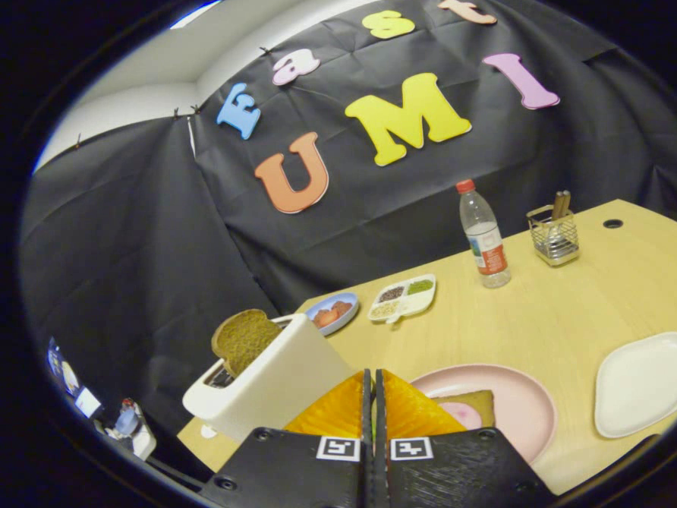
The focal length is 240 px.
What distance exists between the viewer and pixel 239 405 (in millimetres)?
161

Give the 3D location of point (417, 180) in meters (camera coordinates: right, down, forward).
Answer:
(0.254, -0.285, 0.751)

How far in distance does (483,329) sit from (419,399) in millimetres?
307

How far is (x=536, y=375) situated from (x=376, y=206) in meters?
0.750

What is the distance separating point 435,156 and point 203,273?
3.413 feet

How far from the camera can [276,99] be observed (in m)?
0.837

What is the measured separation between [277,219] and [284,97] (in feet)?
2.046

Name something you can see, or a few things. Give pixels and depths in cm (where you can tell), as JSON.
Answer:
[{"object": "wire caddy", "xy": [553, 234]}, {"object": "pink plate", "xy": [521, 405], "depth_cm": 15.0}, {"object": "small blue dish", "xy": [333, 312], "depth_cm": 64.2}, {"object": "white square tray", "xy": [643, 383]}, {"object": "white toaster", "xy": [270, 382], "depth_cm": 20.4}, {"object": "wooden table", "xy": [574, 306], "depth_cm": 22.8}]

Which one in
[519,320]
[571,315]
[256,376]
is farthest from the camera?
[519,320]

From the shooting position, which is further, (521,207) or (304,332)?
(521,207)

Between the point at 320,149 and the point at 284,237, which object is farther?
the point at 284,237

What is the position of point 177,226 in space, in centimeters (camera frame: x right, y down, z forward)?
(-72.7, -14.4, 90.0)

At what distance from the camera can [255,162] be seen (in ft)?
3.180

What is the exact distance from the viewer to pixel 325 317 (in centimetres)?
63.9

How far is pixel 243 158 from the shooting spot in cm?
98.7

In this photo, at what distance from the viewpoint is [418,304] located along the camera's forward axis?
484 mm

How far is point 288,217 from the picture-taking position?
0.976m

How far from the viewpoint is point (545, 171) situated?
53.7 centimetres
